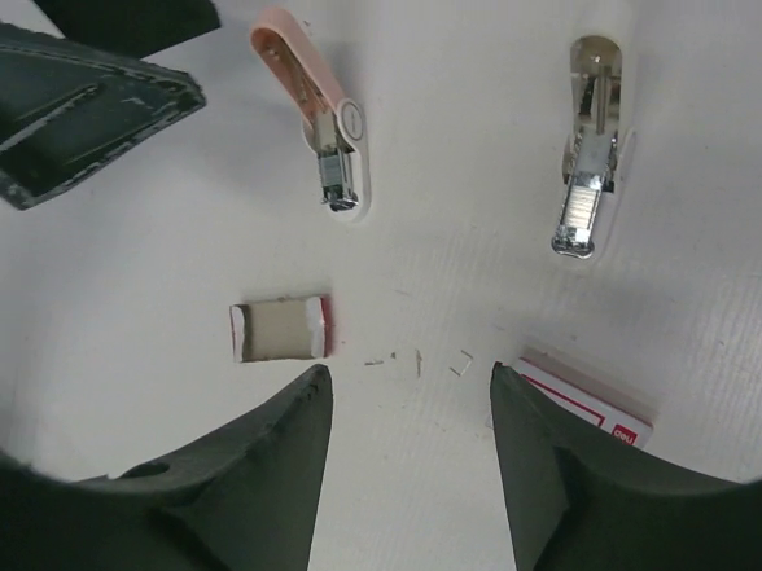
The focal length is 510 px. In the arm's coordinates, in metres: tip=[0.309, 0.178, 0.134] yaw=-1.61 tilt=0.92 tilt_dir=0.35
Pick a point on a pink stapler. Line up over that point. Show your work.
Pink stapler: pixel (332, 117)
Where the gripper would land: (519, 338)
Offset right in the picture ≈ -0.099 m
Offset up in the picture ≈ 0.119 m
Picture right, in the arm's axes = (cos(yaw), sin(yaw)) = (cos(-1.61), sin(-1.61)) = (-0.039, -0.999)
Picture up, in the arm's axes = (-sin(yaw), cos(yaw)) = (0.999, -0.039)
Move = offset right × picture right + offset up × picture up = -0.099 × (-0.039, -0.999) + 0.119 × (0.999, -0.039) = (0.123, 0.094) m
Goal = tip + move = (0.309, 0.178) + (0.123, 0.094) = (0.432, 0.272) m
Length of the move = √(0.123² + 0.094²) = 0.155 m
Lined up to begin with (within 0.02 m)? 0.155 ≥ 0.02, so no
